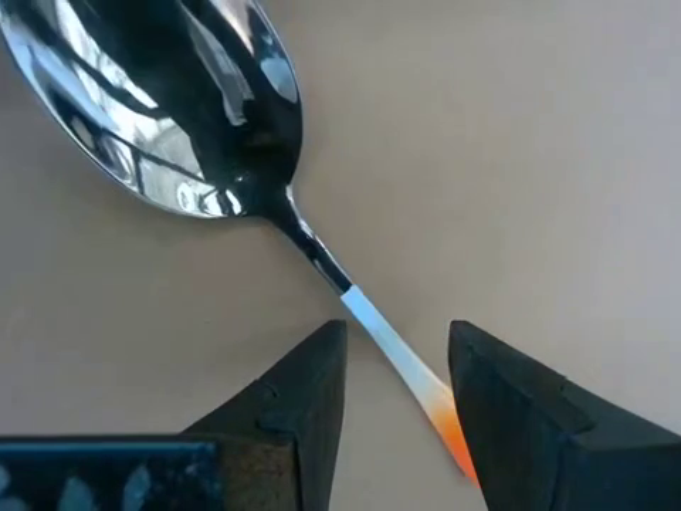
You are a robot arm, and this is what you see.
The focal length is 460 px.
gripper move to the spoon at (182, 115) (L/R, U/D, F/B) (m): left 0.048, up 0.051, forward 0.007
